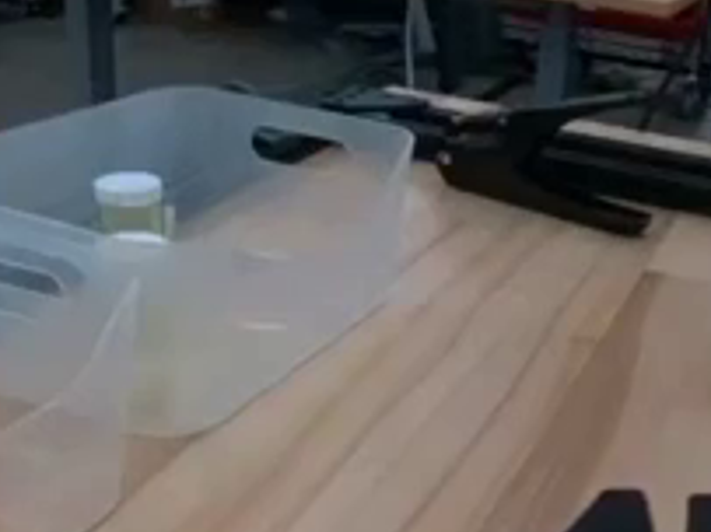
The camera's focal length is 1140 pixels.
Which is the far one, point (457, 236) or point (677, 418)?
1: point (677, 418)
2: point (457, 236)
Answer:
2
I'd like the distance from the camera to point (78, 5).
1: 12455 mm
2: 2969 mm
3: 6082 mm
4: 1450 mm
Answer:
2
How far off is point (457, 236) from point (302, 1)?
1: 3740 mm
2: 1927 mm
Answer:
1
Point (302, 1) is how far from the camera?
1: 2054 mm
2: 4276 mm
3: 2964 mm
Answer:
2
distance from camera to point (8, 432)?
1: 350 mm
2: 181 mm
Answer:
1
Along the viewing direction, how far away is point (299, 271)?
1: 252 mm
2: 486 mm
Answer:
2
Please give distance of point (677, 418) from point (299, 271).
1: 102 mm
2: 171 mm
3: 37 mm
4: 61 mm
Answer:
2
